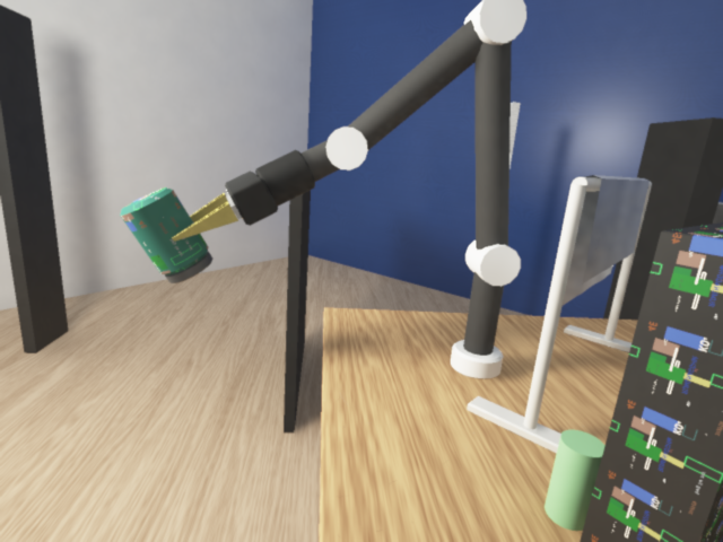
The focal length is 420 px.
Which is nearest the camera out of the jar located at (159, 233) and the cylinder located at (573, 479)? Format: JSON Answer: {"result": "cylinder"}
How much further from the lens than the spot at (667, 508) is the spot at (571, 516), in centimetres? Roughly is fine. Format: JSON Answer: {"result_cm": 15}
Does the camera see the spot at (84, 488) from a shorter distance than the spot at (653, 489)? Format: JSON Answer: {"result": false}
